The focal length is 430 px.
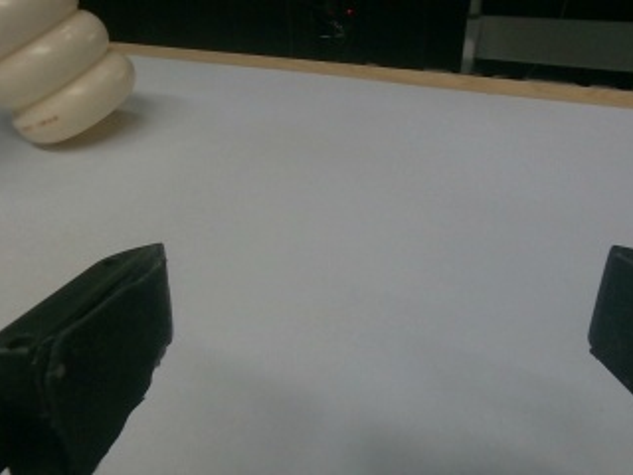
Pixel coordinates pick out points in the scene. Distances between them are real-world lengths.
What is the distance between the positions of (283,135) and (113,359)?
0.288m

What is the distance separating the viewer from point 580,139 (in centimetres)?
30.1

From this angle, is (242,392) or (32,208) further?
(32,208)

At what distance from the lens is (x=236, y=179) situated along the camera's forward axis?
294 millimetres

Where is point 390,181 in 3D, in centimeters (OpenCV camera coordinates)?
(4.9, -3.7, 27.8)

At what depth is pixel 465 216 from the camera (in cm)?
24.3

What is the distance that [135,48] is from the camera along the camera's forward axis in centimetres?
64.2

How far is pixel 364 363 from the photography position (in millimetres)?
175

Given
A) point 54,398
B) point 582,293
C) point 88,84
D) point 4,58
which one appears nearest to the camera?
point 54,398

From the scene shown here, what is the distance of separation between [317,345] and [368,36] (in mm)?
1847

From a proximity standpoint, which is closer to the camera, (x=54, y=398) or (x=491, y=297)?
(x=54, y=398)

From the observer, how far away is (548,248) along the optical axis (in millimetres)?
217

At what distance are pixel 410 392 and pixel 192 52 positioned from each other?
58.6cm

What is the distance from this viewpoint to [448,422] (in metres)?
0.152

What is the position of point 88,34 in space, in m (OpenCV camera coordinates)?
(-0.178, -0.159, 0.342)

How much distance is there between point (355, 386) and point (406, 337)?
0.032 meters

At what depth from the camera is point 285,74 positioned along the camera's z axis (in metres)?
0.452

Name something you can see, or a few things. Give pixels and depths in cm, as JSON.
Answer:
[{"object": "bowl", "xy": [46, 64], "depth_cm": 31.7}]
